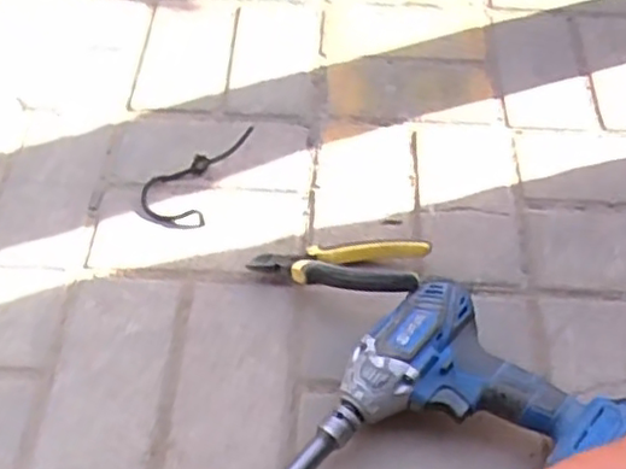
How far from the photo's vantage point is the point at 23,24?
86.0cm

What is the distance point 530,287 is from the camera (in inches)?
26.03

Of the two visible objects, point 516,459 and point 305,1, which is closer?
point 516,459

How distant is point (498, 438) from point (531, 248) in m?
0.192

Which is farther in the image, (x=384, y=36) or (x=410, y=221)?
(x=384, y=36)

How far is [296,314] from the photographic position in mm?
637

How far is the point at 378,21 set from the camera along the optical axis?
89.1 cm

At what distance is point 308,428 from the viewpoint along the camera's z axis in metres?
0.582

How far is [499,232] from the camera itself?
694 mm

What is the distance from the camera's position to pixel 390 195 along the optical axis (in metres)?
0.718

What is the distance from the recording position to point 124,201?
2.320 feet

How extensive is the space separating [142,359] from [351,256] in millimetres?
195

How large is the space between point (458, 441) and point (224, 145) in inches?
13.94

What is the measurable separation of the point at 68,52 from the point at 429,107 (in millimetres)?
400

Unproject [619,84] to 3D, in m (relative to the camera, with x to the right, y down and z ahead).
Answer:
(0.329, -0.161, 0.811)

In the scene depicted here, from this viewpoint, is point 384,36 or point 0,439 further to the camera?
point 384,36

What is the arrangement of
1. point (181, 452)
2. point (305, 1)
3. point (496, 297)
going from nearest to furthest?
point (181, 452), point (496, 297), point (305, 1)

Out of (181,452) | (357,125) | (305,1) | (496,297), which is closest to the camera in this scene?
(181,452)

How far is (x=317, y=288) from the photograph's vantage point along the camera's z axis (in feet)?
2.100

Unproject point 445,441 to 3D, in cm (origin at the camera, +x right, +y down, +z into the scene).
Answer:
(10.0, 15.7, 56.8)

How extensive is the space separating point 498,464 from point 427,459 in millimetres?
54

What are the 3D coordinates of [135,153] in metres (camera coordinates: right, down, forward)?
(-0.176, -0.080, 0.743)

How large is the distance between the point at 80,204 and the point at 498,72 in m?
0.458
